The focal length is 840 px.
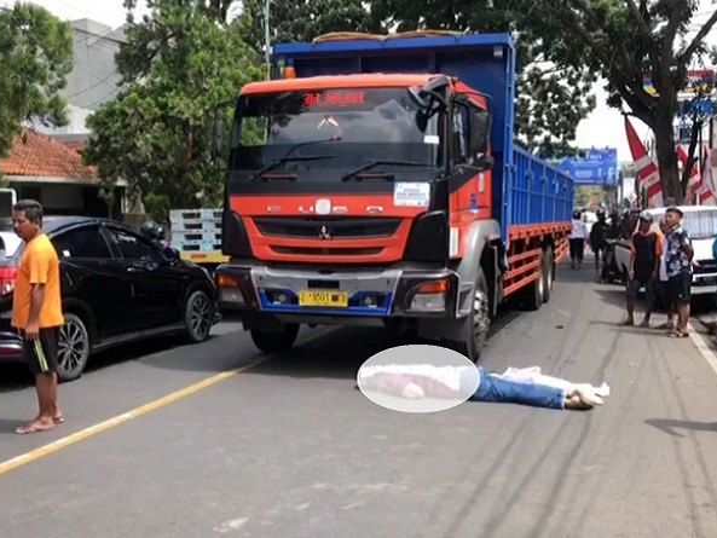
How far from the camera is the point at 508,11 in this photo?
18.1m

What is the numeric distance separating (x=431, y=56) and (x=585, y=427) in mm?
4897

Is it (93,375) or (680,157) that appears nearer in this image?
(93,375)

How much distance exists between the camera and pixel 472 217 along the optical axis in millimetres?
8480

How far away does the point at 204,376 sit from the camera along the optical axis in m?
8.03

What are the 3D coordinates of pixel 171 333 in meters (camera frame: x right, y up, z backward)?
(-2.16, -0.74, -9.57)

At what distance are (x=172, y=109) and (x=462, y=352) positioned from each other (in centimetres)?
1107

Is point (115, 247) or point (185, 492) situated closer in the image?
point (185, 492)

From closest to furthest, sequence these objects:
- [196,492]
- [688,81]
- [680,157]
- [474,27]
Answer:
1. [196,492]
2. [474,27]
3. [688,81]
4. [680,157]

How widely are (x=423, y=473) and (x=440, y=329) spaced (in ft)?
9.23

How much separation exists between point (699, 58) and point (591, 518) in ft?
63.3

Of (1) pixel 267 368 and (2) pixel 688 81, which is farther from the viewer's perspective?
(2) pixel 688 81

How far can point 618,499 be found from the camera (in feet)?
15.7

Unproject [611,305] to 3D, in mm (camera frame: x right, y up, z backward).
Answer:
(4456, -641, -15069)

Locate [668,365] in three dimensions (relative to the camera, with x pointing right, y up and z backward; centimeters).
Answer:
(330, -103, -915)

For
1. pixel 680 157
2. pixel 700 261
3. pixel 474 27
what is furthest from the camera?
pixel 680 157

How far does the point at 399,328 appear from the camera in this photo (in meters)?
7.98

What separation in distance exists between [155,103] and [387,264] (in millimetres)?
11642

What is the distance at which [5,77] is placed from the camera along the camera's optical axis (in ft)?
35.3

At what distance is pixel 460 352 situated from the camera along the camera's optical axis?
8.39 m

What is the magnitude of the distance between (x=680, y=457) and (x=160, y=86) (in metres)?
14.8

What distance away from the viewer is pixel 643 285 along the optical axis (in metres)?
12.4

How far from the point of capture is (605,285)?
62.0ft
